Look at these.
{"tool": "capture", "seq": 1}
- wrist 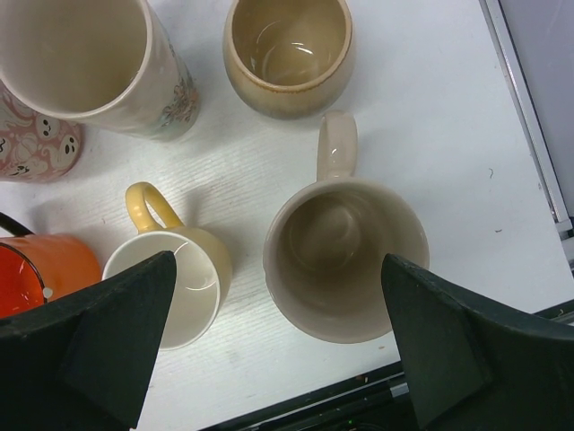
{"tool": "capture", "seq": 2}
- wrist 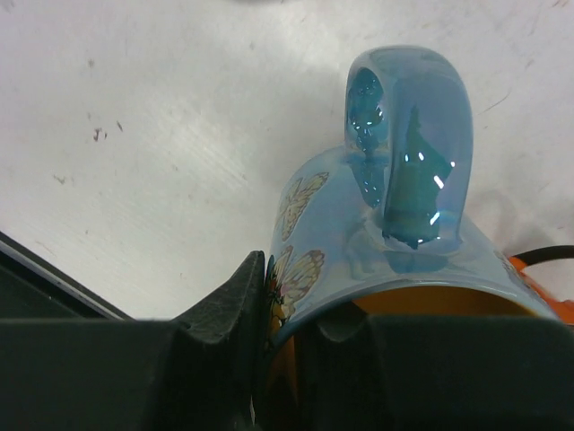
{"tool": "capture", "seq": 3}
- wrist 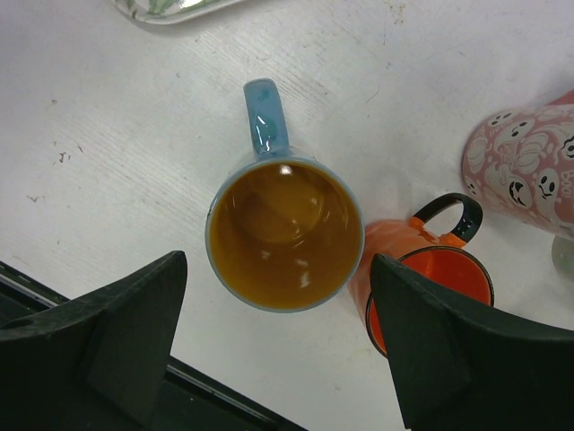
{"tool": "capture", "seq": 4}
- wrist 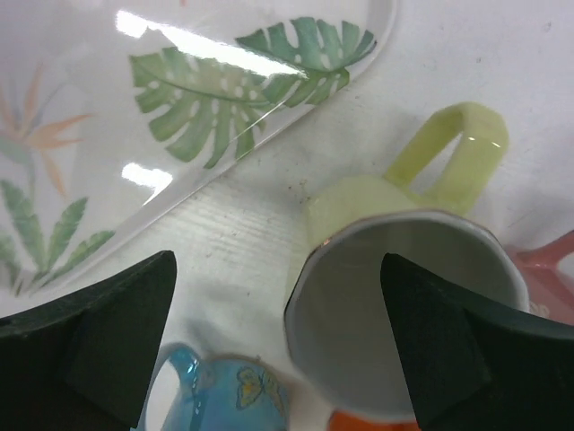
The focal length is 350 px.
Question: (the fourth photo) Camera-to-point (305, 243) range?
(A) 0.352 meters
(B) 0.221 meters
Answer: B

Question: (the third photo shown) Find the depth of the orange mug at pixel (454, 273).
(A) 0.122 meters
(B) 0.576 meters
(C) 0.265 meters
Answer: C

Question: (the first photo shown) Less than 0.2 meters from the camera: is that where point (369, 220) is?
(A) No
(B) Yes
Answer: A

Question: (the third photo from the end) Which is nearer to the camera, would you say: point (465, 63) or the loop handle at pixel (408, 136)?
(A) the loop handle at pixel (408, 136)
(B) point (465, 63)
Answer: A

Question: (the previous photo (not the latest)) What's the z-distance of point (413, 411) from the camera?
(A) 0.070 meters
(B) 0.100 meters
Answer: B

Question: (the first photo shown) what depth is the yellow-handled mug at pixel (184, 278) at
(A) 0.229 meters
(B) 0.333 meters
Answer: B

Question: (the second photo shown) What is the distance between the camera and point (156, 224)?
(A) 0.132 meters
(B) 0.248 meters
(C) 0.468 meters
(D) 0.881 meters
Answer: B

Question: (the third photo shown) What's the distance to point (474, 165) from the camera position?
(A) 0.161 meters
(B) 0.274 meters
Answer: B

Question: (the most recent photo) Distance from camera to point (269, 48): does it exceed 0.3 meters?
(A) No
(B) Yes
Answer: A

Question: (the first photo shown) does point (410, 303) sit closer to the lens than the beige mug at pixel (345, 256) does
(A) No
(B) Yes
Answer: B

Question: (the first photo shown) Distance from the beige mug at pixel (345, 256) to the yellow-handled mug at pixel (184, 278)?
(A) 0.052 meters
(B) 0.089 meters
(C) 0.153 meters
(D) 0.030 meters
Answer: C

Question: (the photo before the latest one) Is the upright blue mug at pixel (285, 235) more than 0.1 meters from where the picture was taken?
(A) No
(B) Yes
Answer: B

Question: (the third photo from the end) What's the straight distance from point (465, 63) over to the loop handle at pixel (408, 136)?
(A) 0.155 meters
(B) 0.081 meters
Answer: A

